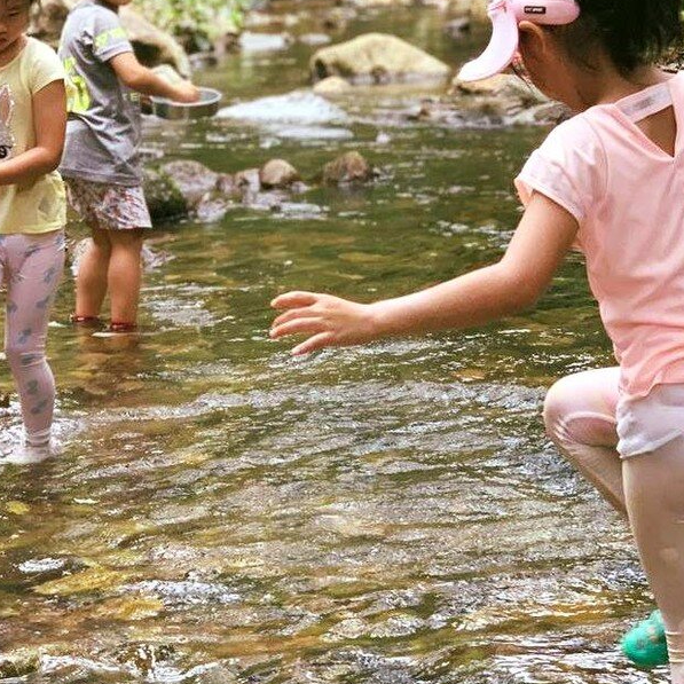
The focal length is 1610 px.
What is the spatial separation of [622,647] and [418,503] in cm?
119

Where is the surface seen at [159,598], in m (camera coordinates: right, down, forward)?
(-0.43, 0.61, 3.81)

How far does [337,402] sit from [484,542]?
138 cm

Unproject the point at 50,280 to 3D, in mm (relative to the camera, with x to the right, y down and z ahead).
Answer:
(-869, -184, 4861)

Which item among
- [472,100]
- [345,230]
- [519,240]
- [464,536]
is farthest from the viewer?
[472,100]

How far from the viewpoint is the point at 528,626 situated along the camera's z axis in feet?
11.6

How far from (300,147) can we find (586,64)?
854 cm

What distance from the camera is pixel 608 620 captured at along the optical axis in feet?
11.7

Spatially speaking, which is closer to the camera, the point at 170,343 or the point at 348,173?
the point at 170,343

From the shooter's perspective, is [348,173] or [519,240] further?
[348,173]

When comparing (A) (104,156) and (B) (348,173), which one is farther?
(B) (348,173)

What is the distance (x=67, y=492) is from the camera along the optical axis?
4611mm

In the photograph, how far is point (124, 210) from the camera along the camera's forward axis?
6.16 m

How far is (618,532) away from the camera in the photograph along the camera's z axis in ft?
13.5

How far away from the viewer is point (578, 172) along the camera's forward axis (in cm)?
241

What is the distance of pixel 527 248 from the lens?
2.39 m

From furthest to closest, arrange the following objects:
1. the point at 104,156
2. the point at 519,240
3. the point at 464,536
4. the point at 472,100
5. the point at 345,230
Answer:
1. the point at 472,100
2. the point at 345,230
3. the point at 104,156
4. the point at 464,536
5. the point at 519,240

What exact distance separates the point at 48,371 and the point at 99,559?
3.14ft

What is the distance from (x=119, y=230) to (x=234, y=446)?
155 centimetres

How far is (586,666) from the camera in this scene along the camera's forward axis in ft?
11.0

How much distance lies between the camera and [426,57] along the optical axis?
15403 millimetres

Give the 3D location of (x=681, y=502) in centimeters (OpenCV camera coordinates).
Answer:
(54, 25, 253)

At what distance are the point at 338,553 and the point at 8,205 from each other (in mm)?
1514
